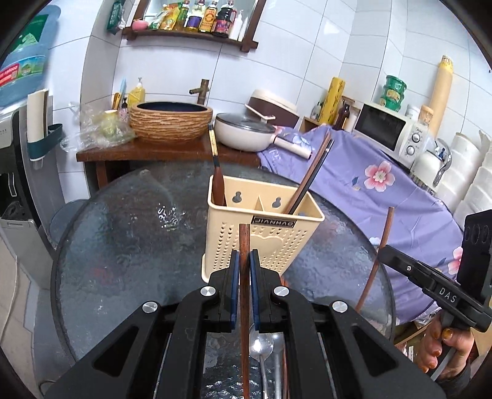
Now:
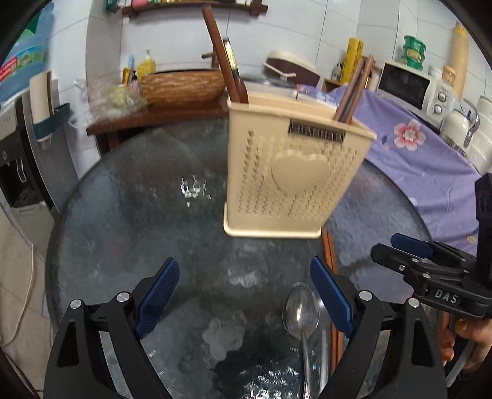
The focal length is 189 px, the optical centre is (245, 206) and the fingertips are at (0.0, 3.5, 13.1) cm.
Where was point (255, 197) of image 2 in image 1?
[227, 260]
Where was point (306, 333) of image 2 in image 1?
[263, 356]
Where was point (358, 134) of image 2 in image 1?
[308, 220]
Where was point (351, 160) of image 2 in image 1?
[301, 236]
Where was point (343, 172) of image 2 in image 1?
[295, 244]
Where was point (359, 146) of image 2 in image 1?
[308, 227]
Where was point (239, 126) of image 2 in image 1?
[215, 219]
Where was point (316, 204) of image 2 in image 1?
[274, 262]
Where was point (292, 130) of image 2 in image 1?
[255, 221]
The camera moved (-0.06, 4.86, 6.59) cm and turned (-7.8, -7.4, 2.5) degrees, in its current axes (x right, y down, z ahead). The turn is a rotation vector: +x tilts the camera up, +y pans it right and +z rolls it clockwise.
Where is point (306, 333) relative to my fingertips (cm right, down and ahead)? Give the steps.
In image 1: (263, 356)
Lens distortion: too large to triangulate
Estimated depth ~ 14.8 cm
Right of the camera ~ 6.0 cm
Down from the camera ~ 12.5 cm
Offset = (right, down, depth) - fingertips = (6.0, 12.5, 14.8) - (0.0, 3.5, 13.1) = (6.0, 9.0, 1.7) cm
If I closed now, would that point be between the fingertips? no
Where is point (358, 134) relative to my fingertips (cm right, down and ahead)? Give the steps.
In image 1: (308, 220)
Lens distortion: too large to triangulate
Estimated depth ~ 13.8 cm
Right of the camera ~ 10.1 cm
Down from the camera ~ -6.5 cm
Offset = (right, down, depth) - fingertips = (10.1, -6.5, 13.8) - (0.0, 3.5, 13.1) = (10.1, -10.0, 0.7) cm
If I closed now, would that point be between the fingertips? no
